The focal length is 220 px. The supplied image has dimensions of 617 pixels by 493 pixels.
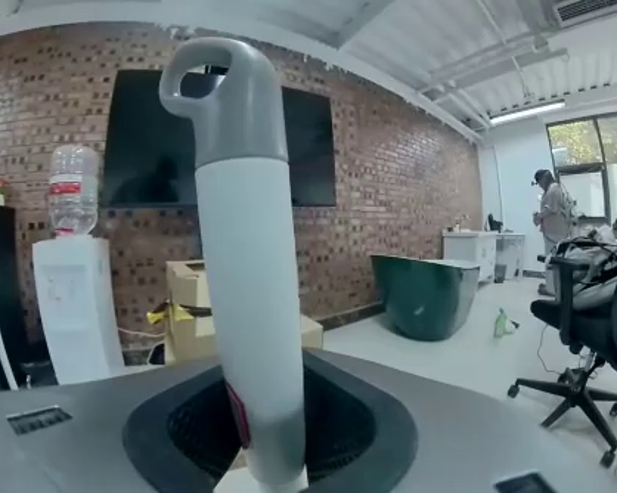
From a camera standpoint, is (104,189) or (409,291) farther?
(409,291)

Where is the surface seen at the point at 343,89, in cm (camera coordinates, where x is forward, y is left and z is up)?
(199.8, -39.1, 158.7)

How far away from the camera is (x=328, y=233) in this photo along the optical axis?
6.561ft

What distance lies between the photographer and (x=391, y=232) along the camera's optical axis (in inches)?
97.06

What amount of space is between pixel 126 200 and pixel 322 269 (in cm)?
157.2

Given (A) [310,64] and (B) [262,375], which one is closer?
(B) [262,375]

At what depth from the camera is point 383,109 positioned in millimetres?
2318

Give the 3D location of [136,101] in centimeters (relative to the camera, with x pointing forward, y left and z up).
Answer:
(80.8, 85.3, 74.2)

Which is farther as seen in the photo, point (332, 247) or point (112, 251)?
point (332, 247)

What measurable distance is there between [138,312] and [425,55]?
4017 millimetres

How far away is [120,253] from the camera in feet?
3.777

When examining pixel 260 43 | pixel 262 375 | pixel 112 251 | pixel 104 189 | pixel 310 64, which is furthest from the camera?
pixel 310 64

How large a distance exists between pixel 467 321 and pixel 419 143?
2217 millimetres

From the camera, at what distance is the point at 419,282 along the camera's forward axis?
1611 millimetres

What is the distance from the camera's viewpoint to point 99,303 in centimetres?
82.4

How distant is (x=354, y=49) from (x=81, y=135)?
9.538 feet

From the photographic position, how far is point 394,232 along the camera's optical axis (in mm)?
2496

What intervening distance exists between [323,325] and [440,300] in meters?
1.002

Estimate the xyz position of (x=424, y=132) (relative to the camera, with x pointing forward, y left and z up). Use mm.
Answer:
(2791, -1650, 1561)

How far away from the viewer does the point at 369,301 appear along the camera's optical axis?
236.4 centimetres

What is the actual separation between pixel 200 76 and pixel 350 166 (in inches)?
59.53

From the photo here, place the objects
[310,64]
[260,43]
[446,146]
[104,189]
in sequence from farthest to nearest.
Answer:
[446,146] → [310,64] → [260,43] → [104,189]

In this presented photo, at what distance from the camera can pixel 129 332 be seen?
3.944 feet
